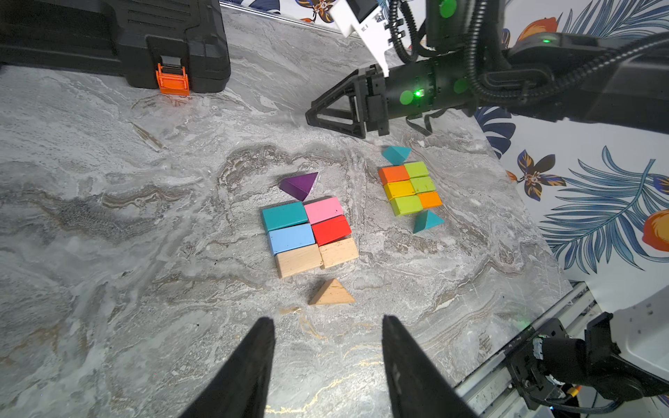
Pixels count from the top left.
The depth of the spot at (310, 102) is 44.9cm.
distance from the spot at (386, 287) to the spot at (60, 211) is roughly 40.3cm
In camera coordinates, the spot at (386, 287) has a depth of 36.0cm.
Taking the spot at (153, 203) as the reference, the spot at (339, 155) is farther away by 14.9cm.
In this image, the depth of the spot at (549, 342) is roughly 40.2cm.
The depth of the spot at (60, 211) is 24.3cm.
